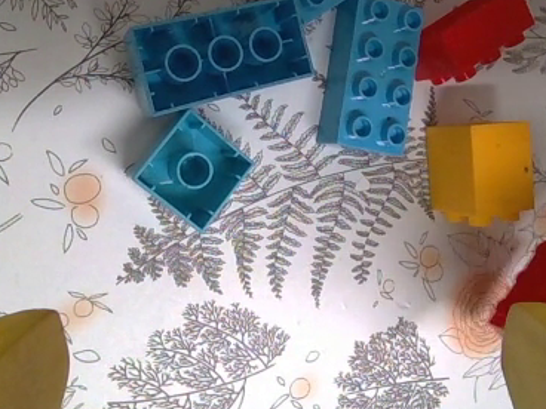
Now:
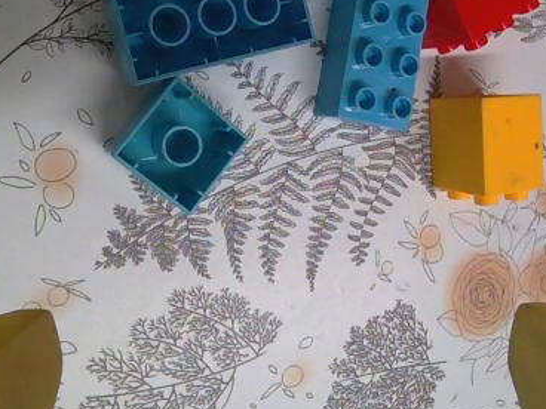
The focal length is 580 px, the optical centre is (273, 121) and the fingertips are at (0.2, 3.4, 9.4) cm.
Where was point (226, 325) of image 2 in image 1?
[236, 338]
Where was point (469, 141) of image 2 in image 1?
[461, 165]
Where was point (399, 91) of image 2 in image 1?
[394, 119]
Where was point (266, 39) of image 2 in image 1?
[269, 74]
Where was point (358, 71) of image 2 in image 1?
[355, 102]
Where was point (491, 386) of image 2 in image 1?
[495, 403]
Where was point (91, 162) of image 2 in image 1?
[113, 186]
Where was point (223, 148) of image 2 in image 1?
[231, 173]
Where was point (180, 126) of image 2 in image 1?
[193, 153]
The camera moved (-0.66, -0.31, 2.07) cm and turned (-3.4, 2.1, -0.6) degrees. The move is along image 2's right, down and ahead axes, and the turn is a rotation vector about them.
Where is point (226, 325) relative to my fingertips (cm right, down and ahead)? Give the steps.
In image 1: (236, 338)
Lens distortion: small
Corrected for the turn = (236, 338) rotated by (3.4, -2.1, 0.6) degrees = (213, 300)
Disparity in y = 300 - 325 = -25 px
Pixels from centre = 300 - 121 = 179 px
Depth = (focal length * move down - pixels from centre * move ahead) / disparity = (580 * (-0.31) - 179 * 2.07) / (-25) = (-179.8 - 370.53) / (-25) = -550.33 / (-25) = 22.0 cm
Right of the camera = (x - centre x) * depth / focal length = (226 - 273) * 22.0 / 580 = -1.8 cm
Down from the camera = (y - centre y) * depth / focal length = (325 - 121) * 22.0 / 580 = 7.7 cm
From the fingertips = (right, down, depth) - fingertips = (-1.8, 7.7, 22.0) - (0.2, 3.4, 9.4) = (-2.0, 4.3, 12.6) cm
Is that point where the fingertips would close? no
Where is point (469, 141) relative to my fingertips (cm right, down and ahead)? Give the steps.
In image 1: (461, 165)
Lens distortion: small
Corrected for the turn = (461, 165) rotated by (3.4, -2.1, 0.6) degrees = (437, 132)
Disparity in x = 437 - 469 = -32 px
Pixels from centre = 437 - 273 = 164 px
Depth = (focal length * move right - pixels from centre * move ahead) / disparity = (580 * (-0.66) - 164 * 2.07) / (-32) = (-382.8 - 339.48) / (-32) = -722.28 / (-32) = 22.6 cm
Right of the camera = (x - centre x) * depth / focal length = (469 - 273) * 22.6 / 580 = 7.6 cm
Down from the camera = (y - centre y) * depth / focal length = (141 - 121) * 22.6 / 580 = 0.8 cm
From the fingertips = (right, down, depth) - fingertips = (7.6, 0.8, 22.6) - (0.2, 3.4, 9.4) = (7.4, -2.6, 13.2) cm
Is that point where the fingertips would close? no
